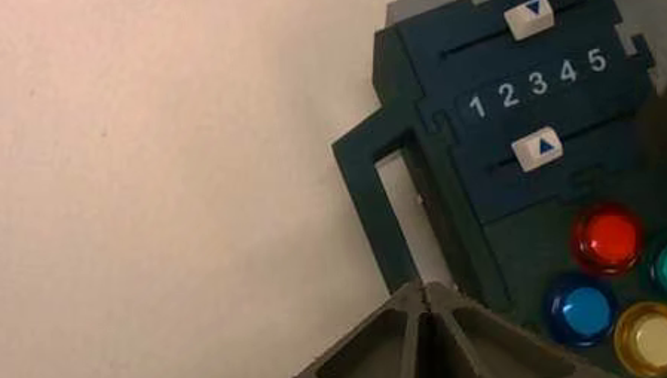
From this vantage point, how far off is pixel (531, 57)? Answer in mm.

It's 290 mm away.

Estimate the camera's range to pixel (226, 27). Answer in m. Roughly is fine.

Roughly 0.39 m from the viewpoint.

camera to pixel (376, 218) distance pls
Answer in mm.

284 mm, roughly.

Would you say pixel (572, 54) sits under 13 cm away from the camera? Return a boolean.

false

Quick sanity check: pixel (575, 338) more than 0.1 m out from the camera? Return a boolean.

true

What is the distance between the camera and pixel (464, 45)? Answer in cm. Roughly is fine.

Maybe 29 cm.

